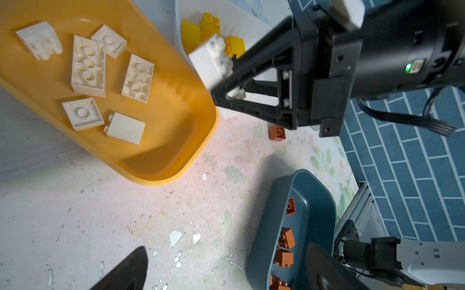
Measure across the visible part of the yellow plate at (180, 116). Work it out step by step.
Physical size ≈ 16.8 cm
Edges: (59, 130), (145, 16)
Size in pixels = sqrt((145 - 59)^2 + (130 - 16)^2) = 143 px
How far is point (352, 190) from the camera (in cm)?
59.9
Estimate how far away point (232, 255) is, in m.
0.29
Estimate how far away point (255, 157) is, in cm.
36.5
